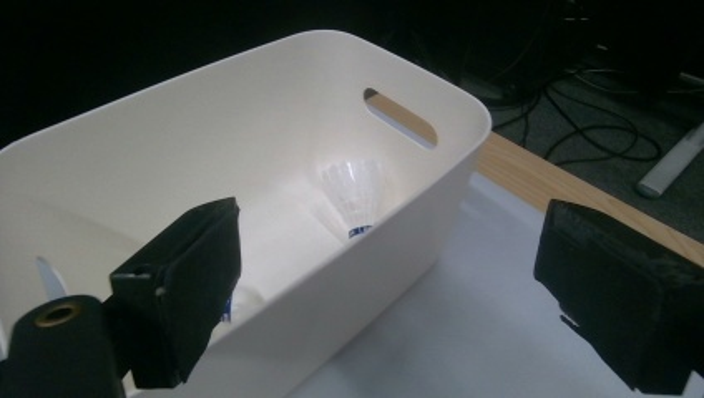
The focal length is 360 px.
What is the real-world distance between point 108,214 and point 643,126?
1776 millimetres

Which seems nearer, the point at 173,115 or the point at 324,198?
the point at 173,115

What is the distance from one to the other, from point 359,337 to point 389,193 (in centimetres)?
13.4

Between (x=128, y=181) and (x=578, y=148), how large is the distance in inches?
58.71

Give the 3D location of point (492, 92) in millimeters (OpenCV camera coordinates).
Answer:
(603, -457, 1540)

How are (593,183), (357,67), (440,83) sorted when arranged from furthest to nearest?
(593,183) → (357,67) → (440,83)

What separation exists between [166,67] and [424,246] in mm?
1066

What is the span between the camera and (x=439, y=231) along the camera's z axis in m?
0.248

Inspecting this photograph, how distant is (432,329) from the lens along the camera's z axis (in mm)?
280

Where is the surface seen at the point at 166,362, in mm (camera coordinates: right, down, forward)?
(-33, 29, 63)

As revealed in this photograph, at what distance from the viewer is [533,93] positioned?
5.062 ft

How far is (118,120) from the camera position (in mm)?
236

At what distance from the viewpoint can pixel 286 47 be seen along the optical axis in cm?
28.8

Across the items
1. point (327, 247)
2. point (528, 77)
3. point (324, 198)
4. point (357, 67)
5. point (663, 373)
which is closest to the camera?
point (663, 373)

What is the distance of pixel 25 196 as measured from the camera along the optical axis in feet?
0.704

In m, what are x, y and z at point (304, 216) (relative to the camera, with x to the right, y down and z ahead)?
(-0.045, 0.017, 0.350)

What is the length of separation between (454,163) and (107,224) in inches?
9.96

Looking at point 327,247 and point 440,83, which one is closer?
point 440,83

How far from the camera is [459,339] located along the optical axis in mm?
275

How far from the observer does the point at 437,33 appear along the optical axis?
4.394 ft

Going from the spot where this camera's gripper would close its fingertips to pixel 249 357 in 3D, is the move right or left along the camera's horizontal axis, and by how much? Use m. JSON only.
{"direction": "left", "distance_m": 0.054}

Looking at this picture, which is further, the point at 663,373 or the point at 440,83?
the point at 440,83

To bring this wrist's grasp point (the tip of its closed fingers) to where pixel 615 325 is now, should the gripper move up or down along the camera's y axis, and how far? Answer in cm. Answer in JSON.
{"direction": "down", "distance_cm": 1.8}

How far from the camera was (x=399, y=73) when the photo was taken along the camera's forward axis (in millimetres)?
269

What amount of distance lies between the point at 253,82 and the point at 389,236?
0.601ft

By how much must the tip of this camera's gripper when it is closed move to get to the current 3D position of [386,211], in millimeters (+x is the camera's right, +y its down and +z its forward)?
(24, 6, 235)

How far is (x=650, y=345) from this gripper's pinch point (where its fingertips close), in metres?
0.069
